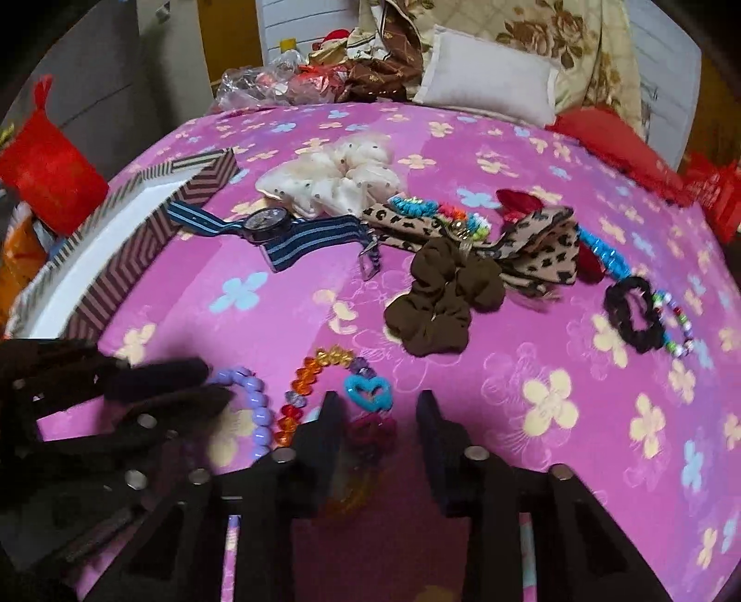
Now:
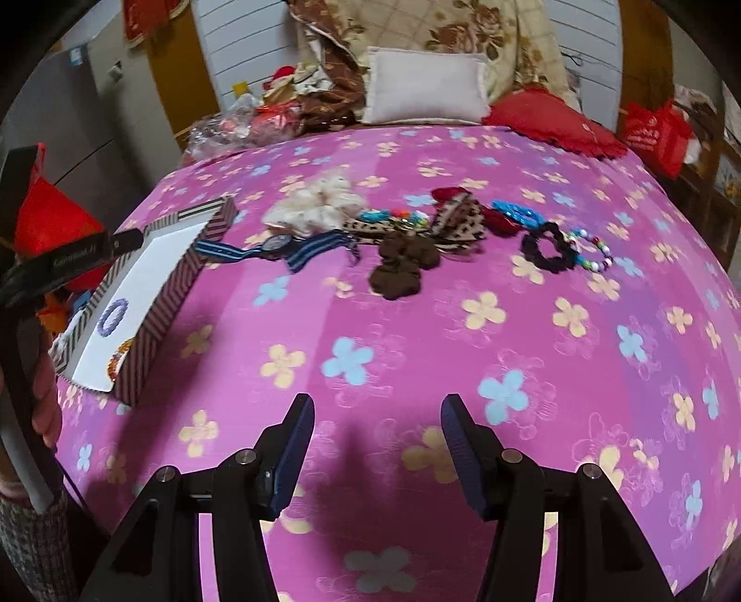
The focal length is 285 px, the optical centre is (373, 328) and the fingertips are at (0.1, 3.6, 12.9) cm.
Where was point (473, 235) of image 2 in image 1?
[558, 275]
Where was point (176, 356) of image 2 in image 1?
[110, 357]
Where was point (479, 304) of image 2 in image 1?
[548, 390]
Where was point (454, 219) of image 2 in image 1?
[538, 243]
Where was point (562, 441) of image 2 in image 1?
out of view
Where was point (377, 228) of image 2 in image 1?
[414, 227]
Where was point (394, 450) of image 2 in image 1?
out of view
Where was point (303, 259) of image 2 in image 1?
[294, 251]
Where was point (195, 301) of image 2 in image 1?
[149, 282]
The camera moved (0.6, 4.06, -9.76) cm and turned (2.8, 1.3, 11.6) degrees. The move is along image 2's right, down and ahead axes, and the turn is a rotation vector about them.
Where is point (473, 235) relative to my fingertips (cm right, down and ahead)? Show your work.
Same point in image 1: (558, 275)
Lens distortion: too large to triangulate
Estimated depth ≈ 24.5 cm
Right of the camera ≈ 9.3 cm
Down from the camera ≈ -8.7 cm
Offset = (right, down, depth) − fingertips = (9.3, -8.7, 24.5) − (0.1, 3.6, 12.9) = (9.2, -12.3, 11.6) cm
Between the fingers? no
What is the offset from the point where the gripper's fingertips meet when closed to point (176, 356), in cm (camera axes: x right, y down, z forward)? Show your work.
Same point in image 1: (110, 357)
Lens distortion: too large to triangulate
Estimated depth ≈ 23.6 cm
Right of the camera ≈ -19.8 cm
Down from the camera ≈ 2.8 cm
Offset = (right, down, depth) − fingertips = (-19.8, 2.8, 23.6) − (0.1, 3.6, 12.9) = (-19.9, -0.8, 10.7) cm
Between the fingers? no
